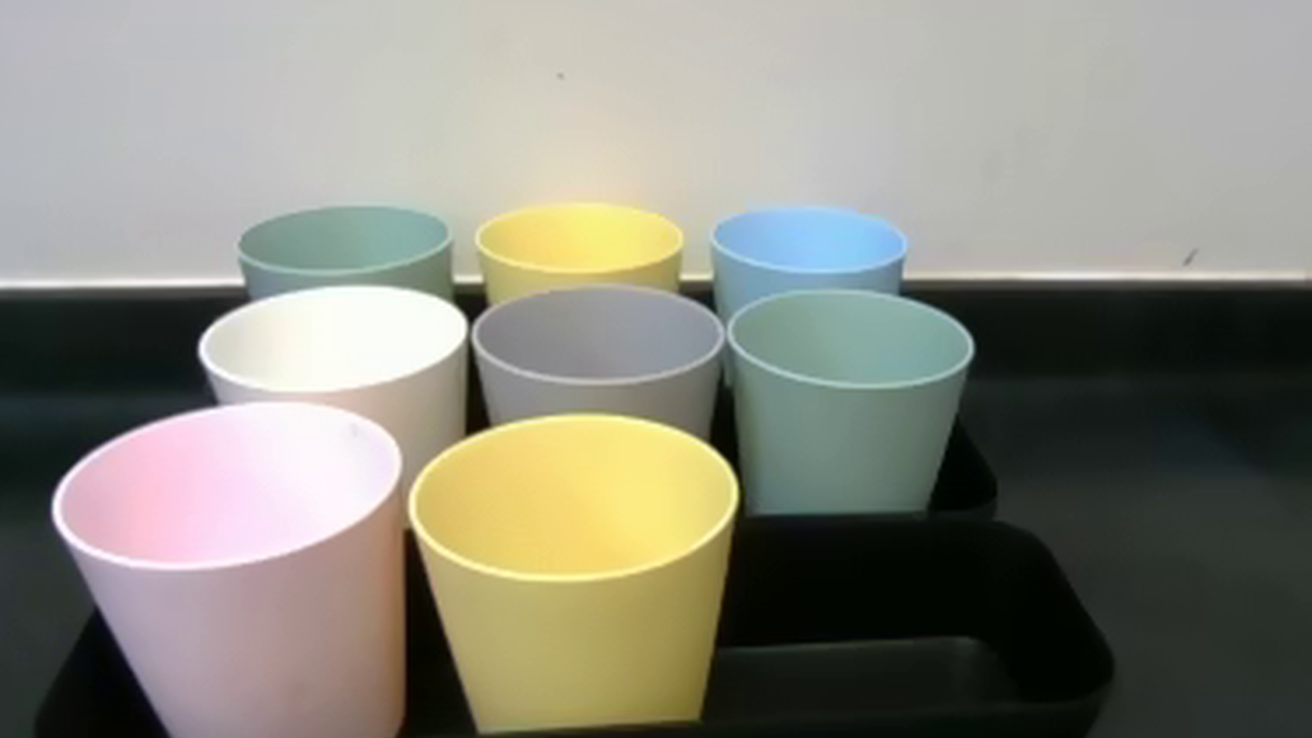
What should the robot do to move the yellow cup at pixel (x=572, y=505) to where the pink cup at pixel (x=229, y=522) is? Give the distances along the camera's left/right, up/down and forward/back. Left 84 millimeters, down 5 millimeters, back 17 millimeters.
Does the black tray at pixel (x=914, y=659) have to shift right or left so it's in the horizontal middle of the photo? Left.
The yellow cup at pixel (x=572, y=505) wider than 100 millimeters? No.
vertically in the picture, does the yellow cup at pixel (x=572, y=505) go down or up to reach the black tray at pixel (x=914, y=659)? Down.
